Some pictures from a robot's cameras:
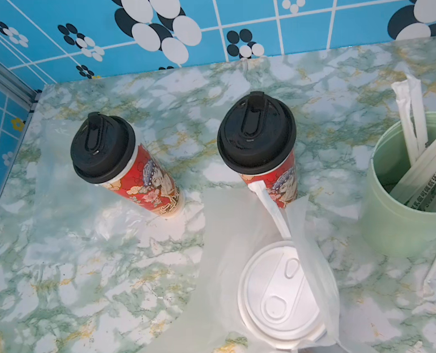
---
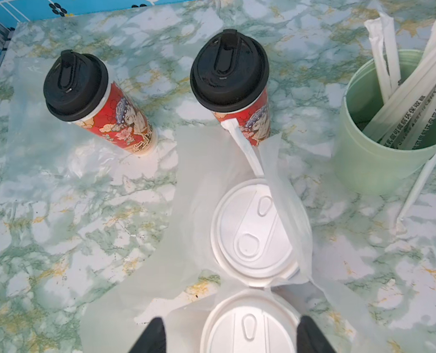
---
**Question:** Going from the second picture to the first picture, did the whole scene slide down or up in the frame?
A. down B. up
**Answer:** A.

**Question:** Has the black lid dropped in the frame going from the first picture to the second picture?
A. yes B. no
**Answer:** B.

